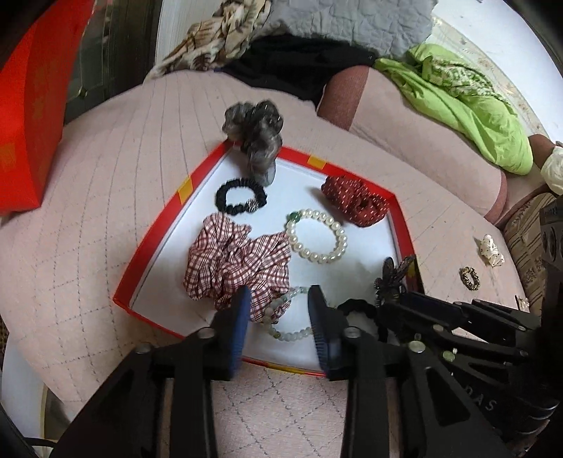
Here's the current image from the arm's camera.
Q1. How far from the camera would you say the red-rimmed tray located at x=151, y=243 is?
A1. 15.6 centimeters

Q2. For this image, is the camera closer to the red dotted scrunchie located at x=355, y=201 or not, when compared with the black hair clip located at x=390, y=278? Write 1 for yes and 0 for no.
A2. 0

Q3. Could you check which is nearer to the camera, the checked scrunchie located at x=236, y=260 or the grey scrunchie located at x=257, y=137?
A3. The checked scrunchie

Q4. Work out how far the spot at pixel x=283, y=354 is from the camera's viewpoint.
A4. 14.9 centimeters

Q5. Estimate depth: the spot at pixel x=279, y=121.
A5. 21.0 centimeters

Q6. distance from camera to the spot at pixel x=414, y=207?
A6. 36.4 centimeters

